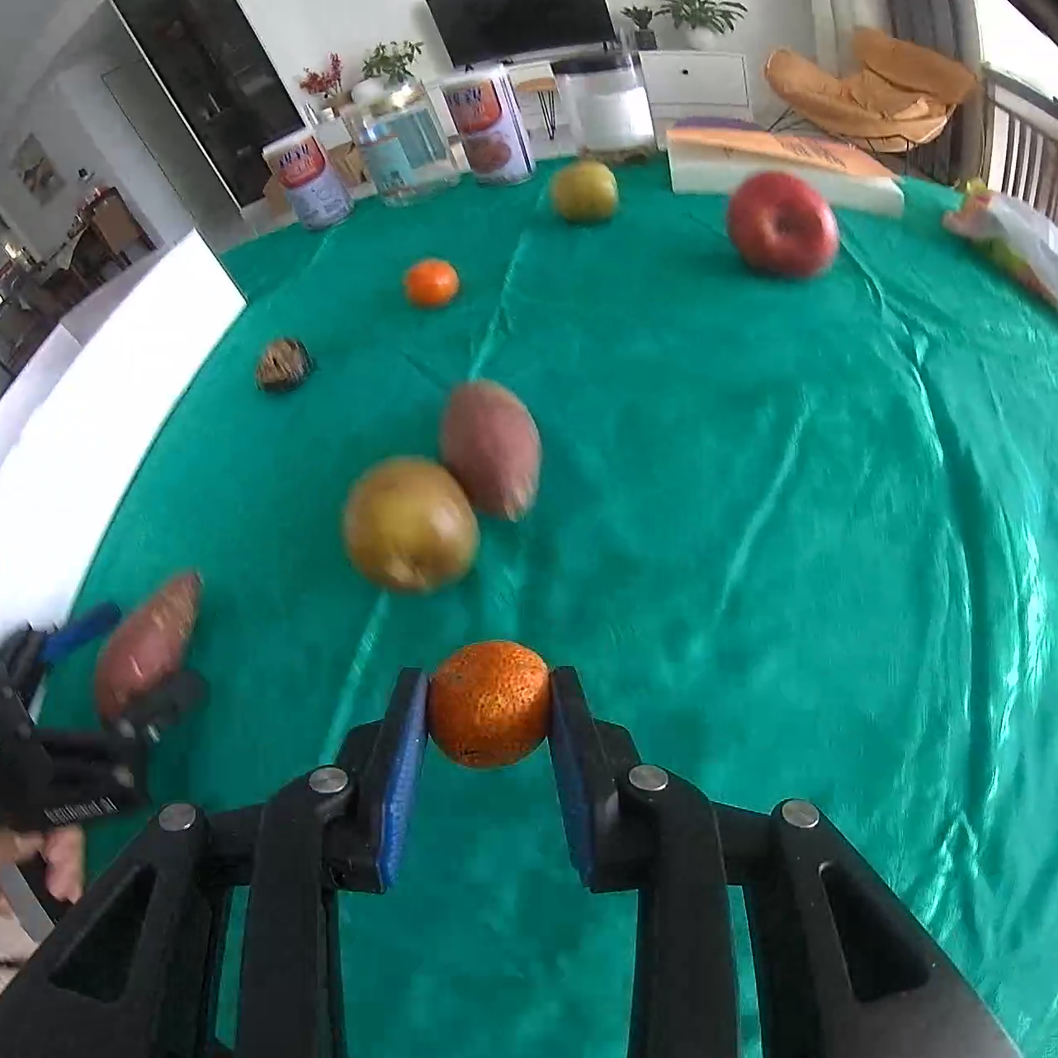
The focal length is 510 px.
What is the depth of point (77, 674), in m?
0.240
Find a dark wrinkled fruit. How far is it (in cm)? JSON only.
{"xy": [285, 366], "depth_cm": 28.7}
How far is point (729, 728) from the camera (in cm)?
13.9
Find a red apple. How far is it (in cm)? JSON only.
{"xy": [783, 225], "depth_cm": 19.1}
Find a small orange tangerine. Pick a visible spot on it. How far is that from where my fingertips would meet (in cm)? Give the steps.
Where the fingertips would meet: at (489, 693), depth ≈ 12.9 cm
Small orange tangerine: at (490, 720), depth ≈ 10.5 cm
Ahead = object depth − fingertip depth = 10.5 − 12.9 = -2.4 cm
Right of the fingertips ≈ 0.0 cm
Down from the fingertips ≈ -0.1 cm
Total distance = √(ahead² + right² + down²) = √((-2.4)² + 0.0² + (-0.1)²) = 2.4 cm
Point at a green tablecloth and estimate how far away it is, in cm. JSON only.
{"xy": [808, 564], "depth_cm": 15.4}
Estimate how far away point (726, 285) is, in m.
0.235
